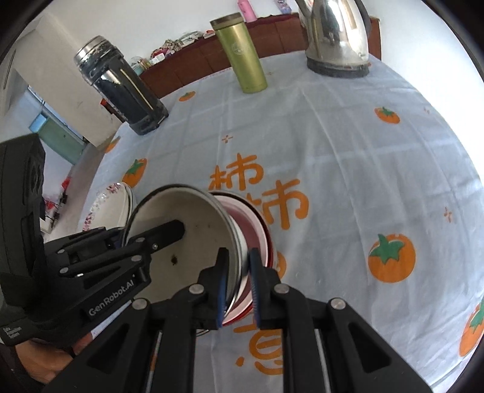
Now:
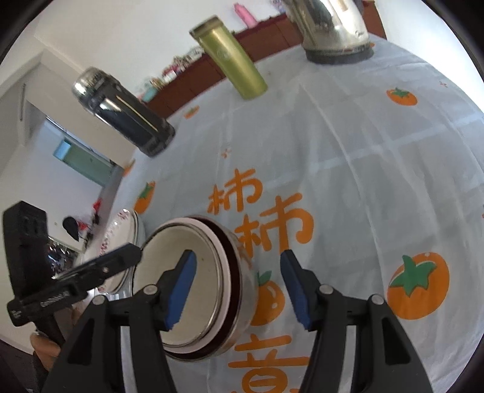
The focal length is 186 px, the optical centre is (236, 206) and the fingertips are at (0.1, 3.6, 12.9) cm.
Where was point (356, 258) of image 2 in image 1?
[342, 233]
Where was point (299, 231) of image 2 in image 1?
[297, 209]
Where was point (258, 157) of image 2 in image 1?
[260, 146]
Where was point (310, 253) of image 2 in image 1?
[306, 227]
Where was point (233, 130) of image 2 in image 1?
[233, 119]
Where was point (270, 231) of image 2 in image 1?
[272, 208]
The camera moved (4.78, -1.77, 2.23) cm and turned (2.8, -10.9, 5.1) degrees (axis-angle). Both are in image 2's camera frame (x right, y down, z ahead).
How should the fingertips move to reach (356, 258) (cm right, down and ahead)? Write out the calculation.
In image 1: (342, 233)
Lens distortion: large, but it has little effect on this depth
Corrected for the turn = (342, 233) rotated by (-2.8, 10.9, -5.1) degrees = (399, 234)
Parallax in x = 399 - 356 = 43 px
Pixels from centre = 399 - 236 = 163 px
Depth = (focal length * move right - pixels from centre * move ahead) / parallax = (186 * 4.78 - 163 * 2.23) / 43 = (889.08 - 363.49) / 43 = 525.59 / 43 = 12.2 cm
Right of the camera ~ 9.7 cm
Down from the camera ~ 4.1 cm
From the fingertips = (right, down, depth) - fingertips = (9.7, 4.1, 12.2) - (0.1, 3.6, 12.9) = (9.6, 0.5, -0.7) cm
Would the fingertips close on that exact spot? no
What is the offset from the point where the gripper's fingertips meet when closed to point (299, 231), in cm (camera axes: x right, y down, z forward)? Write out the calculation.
In image 1: (297, 209)
Lens distortion: small
Corrected for the turn = (297, 209) rotated by (-2.8, 10.9, -5.1) degrees = (340, 211)
Parallax in x = 340 - 299 = 41 px
Pixels from centre = 340 - 236 = 104 px
Depth = (focal length * move right - pixels from centre * move ahead) / parallax = (186 * 4.78 - 104 * 2.23) / 41 = (889.08 - 231.92) / 41 = 657.16 / 41 = 16.0 cm
Right of the camera ~ 5.6 cm
Down from the camera ~ 2.2 cm
From the fingertips = (right, down, depth) - fingertips = (5.6, 2.2, 16.0) - (0.1, 3.6, 12.9) = (5.5, -1.4, 3.1) cm
Would the fingertips close on that exact spot? no
